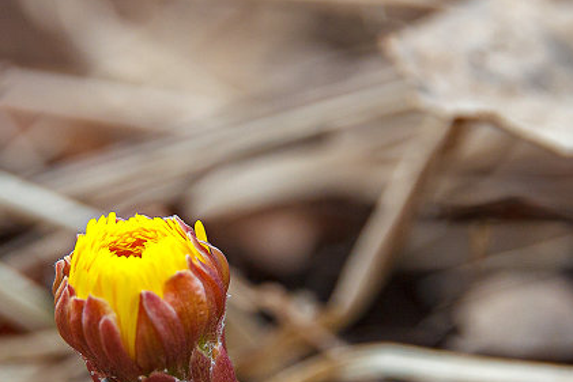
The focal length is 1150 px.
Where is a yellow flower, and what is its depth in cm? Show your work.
Position in the image: (140, 292)
Edge pixels: (57, 324), (225, 260)
Size in the image = sqrt((225 - 57)^2 + (324 - 260)^2) = 180 px
Physical size: about 1.5 cm
Distance from the camera = focal length * physical size / size in the image = 1150 * 1.5 / 180 = 9.6 cm
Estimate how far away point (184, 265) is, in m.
0.099
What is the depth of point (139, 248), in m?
0.100
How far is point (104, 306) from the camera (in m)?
0.097
